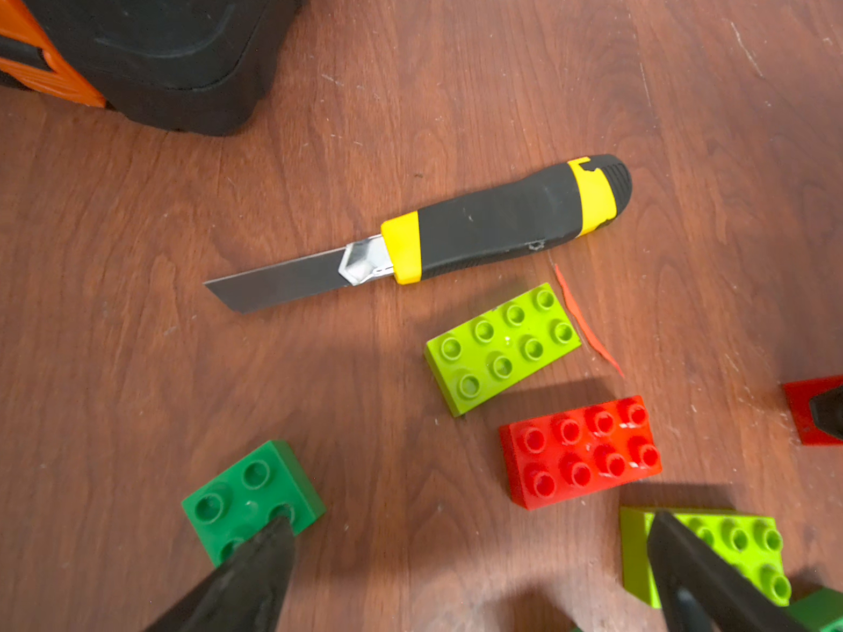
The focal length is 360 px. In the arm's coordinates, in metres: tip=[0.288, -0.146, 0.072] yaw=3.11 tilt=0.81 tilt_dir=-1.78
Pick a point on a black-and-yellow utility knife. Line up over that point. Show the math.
Black-and-yellow utility knife: pixel (502, 228)
Going straight down, the gripper lands at: (447, 496)
Gap right in the image ≈ 0.020 m
Gap up in the image ≈ 0.113 m
Image right, in the arm's axes = (cos(yaw), sin(yaw)) = (cos(3.11), sin(3.11)) = (-1.000, 0.032)
Image up, in the arm's axes = (-sin(yaw), cos(yaw)) = (-0.032, -1.000)
Move = gap right · image right + gap up · image up = 0.020 · (-1.000, 0.032) + 0.113 · (-0.032, -1.000) = (-0.024, -0.112) m
New position = tip + move = (0.288, -0.146) + (-0.024, -0.112) = (0.264, -0.258) m
Distance to move = √((-0.024)² + (-0.112)²) = 0.115 m
Lined up before the move (within 0.02 m)? 0.115 ≥ 0.02, so no
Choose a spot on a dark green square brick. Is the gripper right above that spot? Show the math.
Dark green square brick: pixel (252, 496)
Going straight down, the gripper lands at: (447, 496)
Gap right in the image ≈ -0.070 m
Gap up in the image ≈ 0.004 m
Image right, in the arm's axes = (cos(yaw), sin(yaw)) = (cos(3.11), sin(3.11)) = (-1.000, 0.032)
Image up, in the arm's axes = (-sin(yaw), cos(yaw)) = (-0.032, -1.000)
Move = gap right · image right + gap up · image up = -0.070 · (-1.000, 0.032) + 0.004 · (-0.032, -1.000) = (0.070, -0.006) m
New position = tip + move = (0.288, -0.146) + (0.070, -0.006) = (0.358, -0.152) m
Distance to move = √(0.070² + (-0.006)²) = 0.070 m
Lined up (within 0.02 m)? 0.070 ≥ 0.02, so no
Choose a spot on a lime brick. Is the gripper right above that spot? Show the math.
Lime brick: pixel (741, 546)
Going straight down, the gripper lands at: (447, 496)
Gap right in the image ≈ 0.120 m
Gap up in the image ≈ -0.017 m
Image right, in the arm's axes = (cos(yaw), sin(yaw)) = (cos(3.11), sin(3.11)) = (-1.000, 0.032)
Image up, in the arm's axes = (-sin(yaw), cos(yaw)) = (-0.032, -1.000)
Move = gap right · image right + gap up · image up = 0.120 · (-1.000, 0.032) + (-0.017) · (-0.032, -1.000) = (-0.119, 0.021) m
New position = tip + move = (0.288, -0.146) + (-0.119, 0.021) = (0.169, -0.125) m
Distance to move = √((-0.119)² + 0.021²) = 0.121 m
Lined up (within 0.02 m)? 0.121 ≥ 0.02, so no
